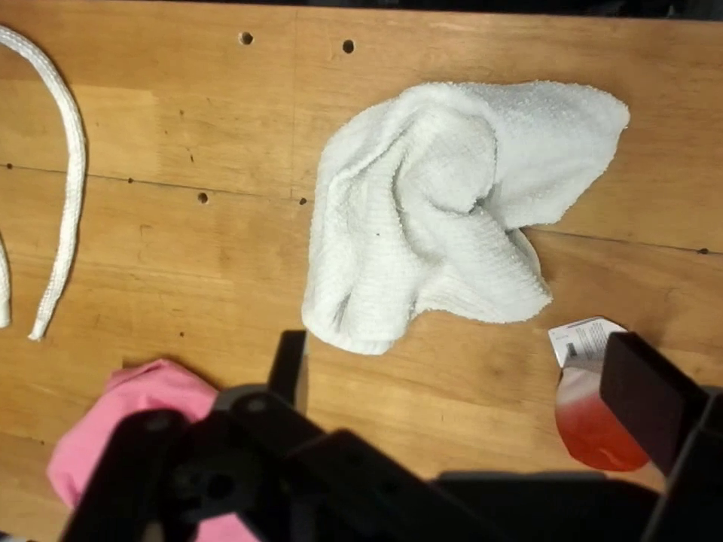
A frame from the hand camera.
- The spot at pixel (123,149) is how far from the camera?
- 47.0 cm
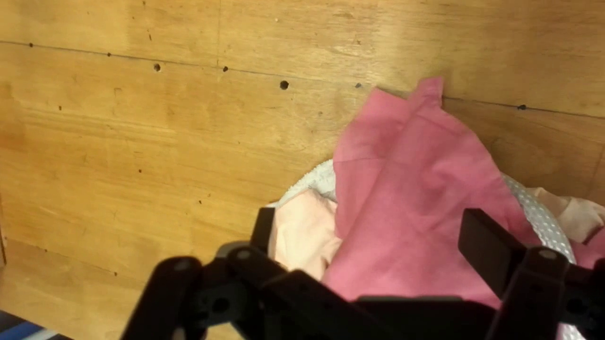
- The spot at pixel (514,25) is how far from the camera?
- 28.9 cm
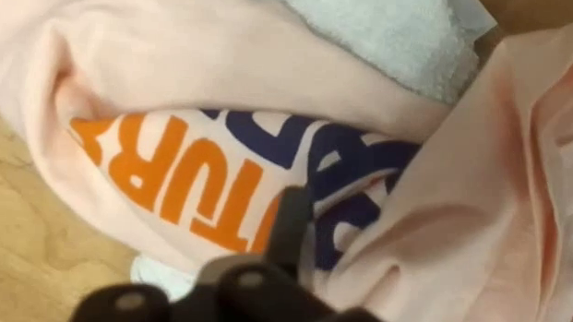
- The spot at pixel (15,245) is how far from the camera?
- 36.2 cm
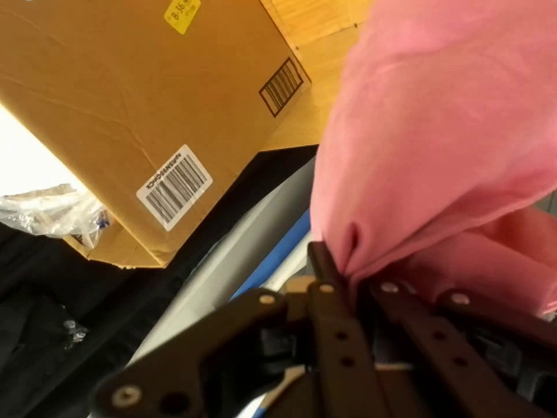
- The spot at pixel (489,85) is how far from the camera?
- 13.8 cm
